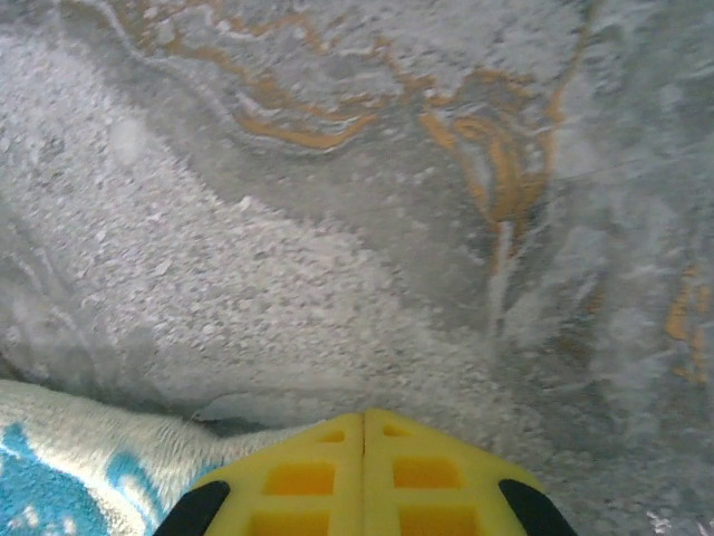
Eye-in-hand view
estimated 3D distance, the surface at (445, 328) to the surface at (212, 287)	2 in.
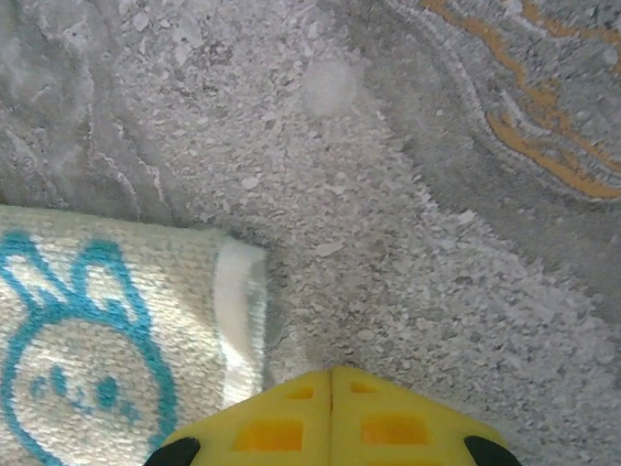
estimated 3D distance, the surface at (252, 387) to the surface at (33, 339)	2 in.
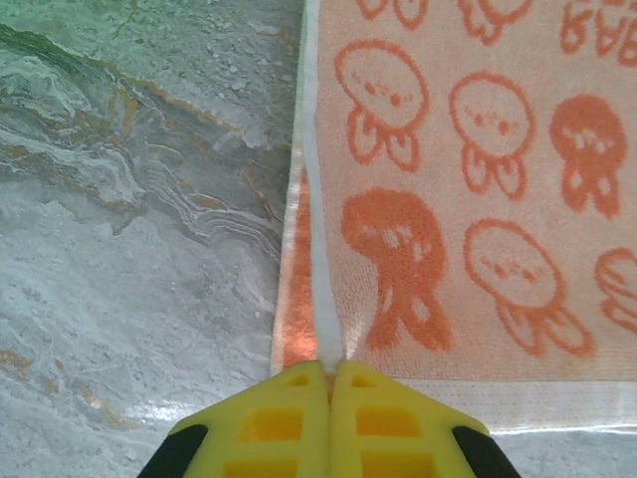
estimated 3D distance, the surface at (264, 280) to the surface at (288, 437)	5 in.
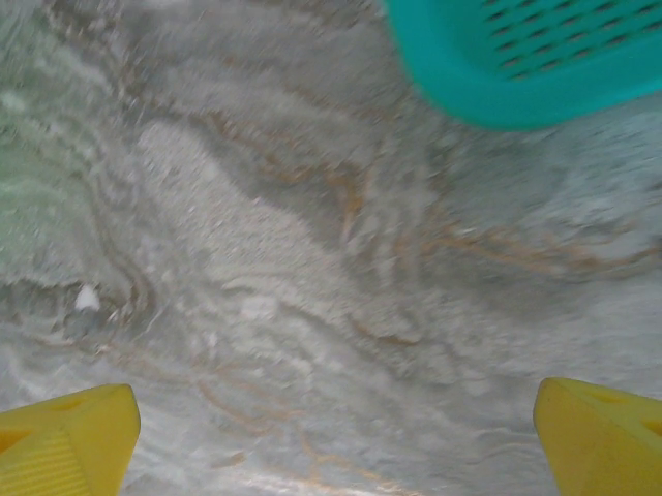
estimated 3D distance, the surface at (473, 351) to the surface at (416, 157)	4 in.
